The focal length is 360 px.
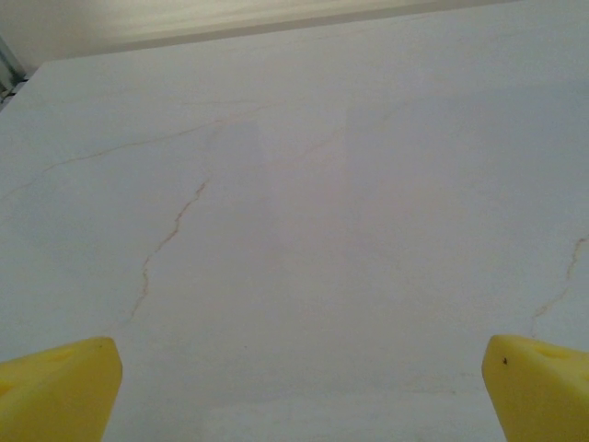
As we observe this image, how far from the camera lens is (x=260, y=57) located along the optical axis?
34.2cm

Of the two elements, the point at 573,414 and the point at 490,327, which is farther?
the point at 490,327

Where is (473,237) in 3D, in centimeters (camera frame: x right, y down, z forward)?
(9.2, 0.9, 18.6)

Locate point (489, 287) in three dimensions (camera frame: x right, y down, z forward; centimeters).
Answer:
(9.0, 3.1, 16.7)

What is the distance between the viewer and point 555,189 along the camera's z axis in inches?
7.89

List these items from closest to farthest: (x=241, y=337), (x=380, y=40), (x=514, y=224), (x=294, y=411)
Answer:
1. (x=294, y=411)
2. (x=241, y=337)
3. (x=514, y=224)
4. (x=380, y=40)

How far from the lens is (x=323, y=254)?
188 millimetres

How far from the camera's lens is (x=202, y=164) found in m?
0.25

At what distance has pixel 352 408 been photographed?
0.459 ft

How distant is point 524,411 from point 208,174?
206 millimetres

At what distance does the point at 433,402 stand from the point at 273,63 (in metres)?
0.30

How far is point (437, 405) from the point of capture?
0.451 ft

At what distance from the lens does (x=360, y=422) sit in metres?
0.14

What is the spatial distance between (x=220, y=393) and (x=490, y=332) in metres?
0.12

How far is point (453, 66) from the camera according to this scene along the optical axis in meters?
0.30

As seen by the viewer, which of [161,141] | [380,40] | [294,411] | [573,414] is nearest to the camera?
[573,414]

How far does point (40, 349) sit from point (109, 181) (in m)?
0.12

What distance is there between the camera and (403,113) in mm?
261

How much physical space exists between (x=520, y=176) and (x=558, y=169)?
0.89 inches

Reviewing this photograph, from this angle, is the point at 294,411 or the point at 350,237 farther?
the point at 350,237

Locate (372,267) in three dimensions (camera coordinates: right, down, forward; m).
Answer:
(0.038, 0.023, 0.180)

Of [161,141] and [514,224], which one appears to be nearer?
[514,224]

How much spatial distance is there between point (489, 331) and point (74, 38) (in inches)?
18.91
